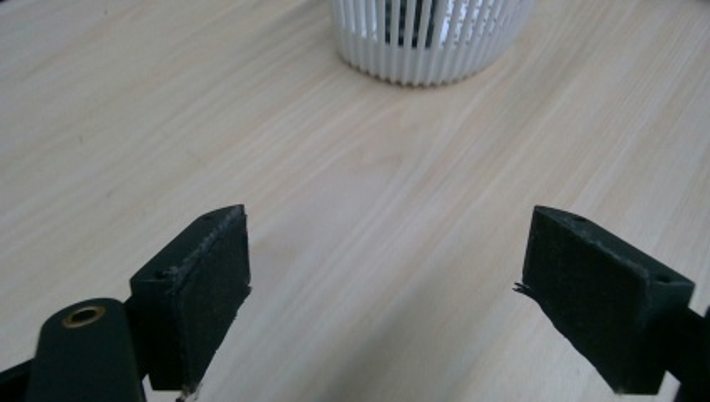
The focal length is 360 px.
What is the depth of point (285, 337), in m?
0.161
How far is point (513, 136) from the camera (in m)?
0.216
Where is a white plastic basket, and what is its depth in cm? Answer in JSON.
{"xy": [466, 29], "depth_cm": 20.1}
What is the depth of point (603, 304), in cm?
7.3
